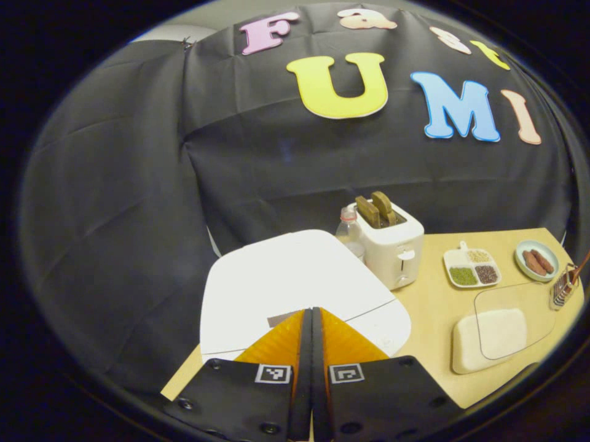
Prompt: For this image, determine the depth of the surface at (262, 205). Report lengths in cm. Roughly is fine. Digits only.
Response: 82

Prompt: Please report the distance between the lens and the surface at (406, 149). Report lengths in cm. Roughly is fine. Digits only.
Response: 56

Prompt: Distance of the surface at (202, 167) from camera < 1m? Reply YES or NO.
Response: YES

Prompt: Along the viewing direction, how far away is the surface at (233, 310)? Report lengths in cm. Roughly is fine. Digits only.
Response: 23

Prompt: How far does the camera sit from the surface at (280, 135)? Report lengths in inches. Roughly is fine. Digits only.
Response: 26

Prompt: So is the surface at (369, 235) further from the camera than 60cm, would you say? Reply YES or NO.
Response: NO

